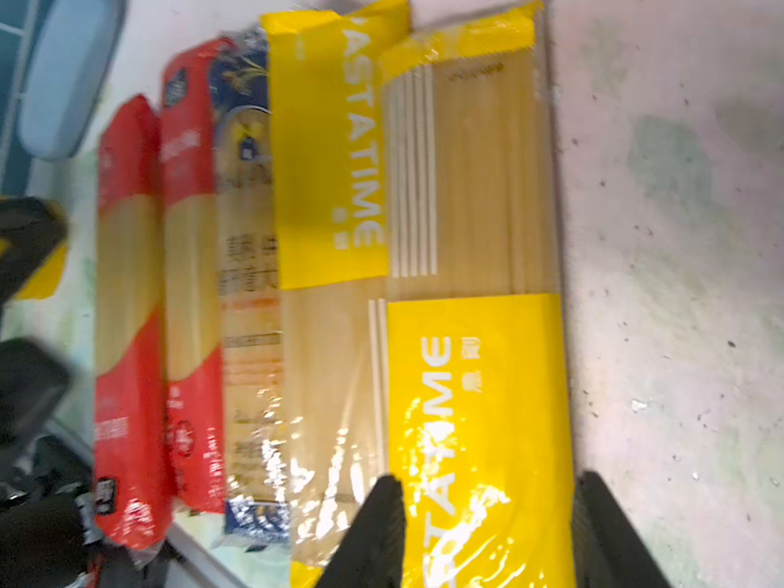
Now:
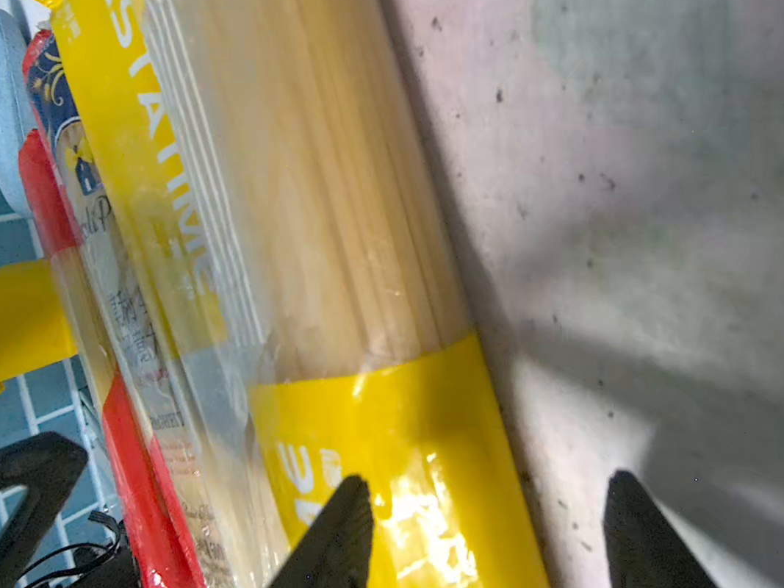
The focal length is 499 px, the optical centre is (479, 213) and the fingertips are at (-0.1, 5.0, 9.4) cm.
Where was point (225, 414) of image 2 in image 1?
[345, 329]
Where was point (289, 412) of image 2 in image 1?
[446, 315]
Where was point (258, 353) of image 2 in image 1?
[424, 281]
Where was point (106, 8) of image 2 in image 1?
[342, 56]
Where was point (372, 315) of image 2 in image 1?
[520, 270]
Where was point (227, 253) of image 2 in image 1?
[418, 222]
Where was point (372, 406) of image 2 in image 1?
[515, 312]
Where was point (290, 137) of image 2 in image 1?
[494, 171]
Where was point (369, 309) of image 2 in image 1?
[518, 266]
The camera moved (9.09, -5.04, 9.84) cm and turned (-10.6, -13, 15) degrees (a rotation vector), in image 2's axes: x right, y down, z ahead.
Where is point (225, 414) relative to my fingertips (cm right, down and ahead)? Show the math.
Same point in image 1: (345, 329)
Lens distortion: small
Without the rotation = (345, 329) rotated by (10.6, 13, -15) degrees = (483, 248)
Disparity in x = 483 − 225 = 258 px
Pixels from centre = 483 − 479 = 4 px
Depth = (focal length × move right − pixels from centre × move ahead) / disparity = (499 × 9.09 − 4 × 9.84) / 258 = (4535.91 − 39.36) / 258 = 4496.55 / 258 = 17.4 cm
Right of the camera ≈ -8.9 cm
Down from the camera ≈ 6.6 cm
From the fingertips = (right, down, depth) − fingertips = (-8.9, 6.6, 17.4) − (-0.1, 5.0, 9.4) = (-8.8, 1.6, 8.0) cm
Would the fingertips close on that exact spot? no
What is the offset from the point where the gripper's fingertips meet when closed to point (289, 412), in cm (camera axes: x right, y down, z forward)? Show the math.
Same point in image 1: (446, 315)
Lens distortion: small
Without the rotation = (446, 315) rotated by (10.6, 13, -15) degrees = (574, 213)
Disparity in x = 574 − 289 = 285 px
Pixels from centre = 574 − 479 = 95 px
Depth = (focal length × move right − pixels from centre × move ahead) / disparity = (499 × 9.09 − 95 × 9.84) / 285 = (4535.91 − 934.8) / 285 = 3601.11 / 285 = 12.6 cm
Right of the camera ≈ -4.8 cm
Down from the camera ≈ 4.7 cm
From the fingertips = (right, down, depth) − fingertips = (-4.8, 4.7, 12.6) − (-0.1, 5.0, 9.4) = (-4.7, -0.3, 3.2) cm
Would the fingertips close on that exact spot? no
